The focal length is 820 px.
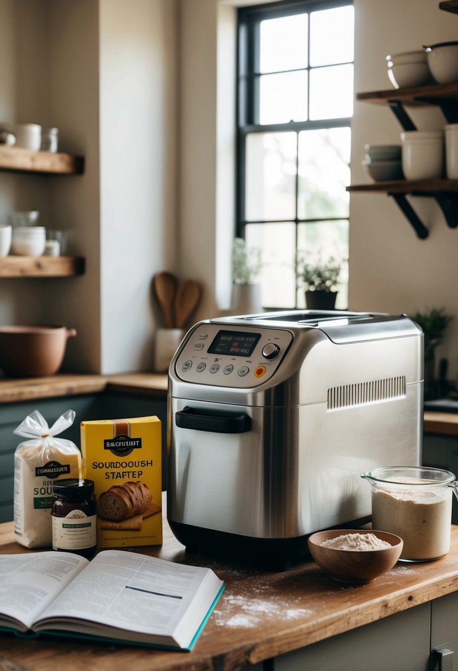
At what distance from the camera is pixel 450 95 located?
2.62m

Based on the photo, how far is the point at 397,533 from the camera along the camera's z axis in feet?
4.28

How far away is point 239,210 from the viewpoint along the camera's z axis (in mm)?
3812

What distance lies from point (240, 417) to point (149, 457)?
223mm

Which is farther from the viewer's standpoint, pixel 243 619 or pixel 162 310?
pixel 162 310

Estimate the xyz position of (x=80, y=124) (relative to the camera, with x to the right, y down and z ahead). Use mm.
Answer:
(-628, -894, 3490)

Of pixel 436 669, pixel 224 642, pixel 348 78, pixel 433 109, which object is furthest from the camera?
pixel 348 78

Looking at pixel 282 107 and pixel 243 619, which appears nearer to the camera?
pixel 243 619

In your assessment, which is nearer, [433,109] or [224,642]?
[224,642]

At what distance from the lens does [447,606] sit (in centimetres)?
129

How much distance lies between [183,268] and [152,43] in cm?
101

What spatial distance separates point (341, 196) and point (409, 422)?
6.92ft

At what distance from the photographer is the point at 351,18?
3.40 m

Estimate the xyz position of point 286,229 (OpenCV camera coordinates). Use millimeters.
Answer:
(257, -476, 3680)

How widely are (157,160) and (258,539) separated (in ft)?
8.91

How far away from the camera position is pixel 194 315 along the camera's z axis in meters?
3.80

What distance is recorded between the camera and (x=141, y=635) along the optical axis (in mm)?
999

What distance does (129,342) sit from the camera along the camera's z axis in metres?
3.63

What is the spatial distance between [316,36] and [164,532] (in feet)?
8.67

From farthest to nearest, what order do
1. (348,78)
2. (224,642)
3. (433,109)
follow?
(348,78) → (433,109) → (224,642)

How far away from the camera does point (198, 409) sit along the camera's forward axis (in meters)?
1.33

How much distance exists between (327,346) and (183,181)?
2643 mm

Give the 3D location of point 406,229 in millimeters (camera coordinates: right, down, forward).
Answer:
(648, -386, 3004)
